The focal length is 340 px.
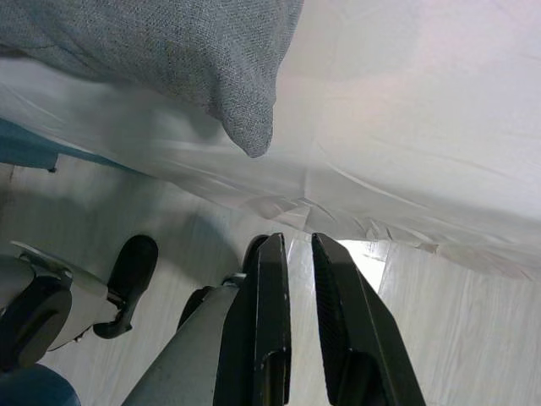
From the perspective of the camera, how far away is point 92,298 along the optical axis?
44.1cm

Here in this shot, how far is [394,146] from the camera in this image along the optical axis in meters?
0.223

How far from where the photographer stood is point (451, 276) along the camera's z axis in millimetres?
689

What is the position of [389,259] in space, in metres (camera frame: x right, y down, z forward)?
(0.239, 0.126, 0.684)

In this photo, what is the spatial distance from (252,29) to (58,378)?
2.588 feet

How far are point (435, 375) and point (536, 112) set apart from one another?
64.3cm

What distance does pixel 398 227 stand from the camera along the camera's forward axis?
271mm

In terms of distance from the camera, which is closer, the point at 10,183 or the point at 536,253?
the point at 536,253

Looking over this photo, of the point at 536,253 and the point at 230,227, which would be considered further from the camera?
the point at 230,227

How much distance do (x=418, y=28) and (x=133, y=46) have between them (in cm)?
17.3

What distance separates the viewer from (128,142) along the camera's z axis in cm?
25.3

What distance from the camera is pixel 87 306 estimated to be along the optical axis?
432 millimetres

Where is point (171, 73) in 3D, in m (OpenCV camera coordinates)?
(-0.040, -0.050, 0.138)

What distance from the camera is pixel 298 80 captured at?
222 mm

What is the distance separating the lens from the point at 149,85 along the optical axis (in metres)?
0.153

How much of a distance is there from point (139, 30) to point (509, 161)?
219 mm

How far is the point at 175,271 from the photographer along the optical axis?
2.173 ft

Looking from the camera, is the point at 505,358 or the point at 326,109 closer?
the point at 326,109

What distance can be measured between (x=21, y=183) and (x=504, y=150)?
2.577 feet

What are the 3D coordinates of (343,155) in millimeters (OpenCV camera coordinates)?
(49, -28, 230)

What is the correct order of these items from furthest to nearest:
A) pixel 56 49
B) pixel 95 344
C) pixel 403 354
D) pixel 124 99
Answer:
pixel 95 344 > pixel 124 99 > pixel 56 49 > pixel 403 354

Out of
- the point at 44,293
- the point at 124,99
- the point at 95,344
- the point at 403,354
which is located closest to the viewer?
the point at 403,354

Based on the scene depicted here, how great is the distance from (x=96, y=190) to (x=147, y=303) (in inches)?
9.54
